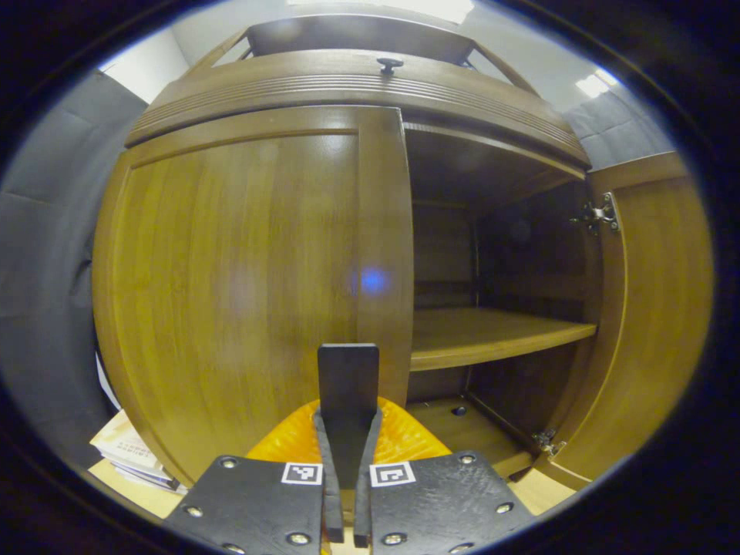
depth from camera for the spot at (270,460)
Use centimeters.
6.7 centimeters

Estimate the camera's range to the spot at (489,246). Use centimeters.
56.3 centimeters

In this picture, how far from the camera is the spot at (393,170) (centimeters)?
17.9 centimeters

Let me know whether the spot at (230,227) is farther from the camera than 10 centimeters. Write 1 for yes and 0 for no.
1

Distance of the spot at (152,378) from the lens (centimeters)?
14.4 centimeters

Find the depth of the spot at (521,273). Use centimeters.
43.6 centimeters

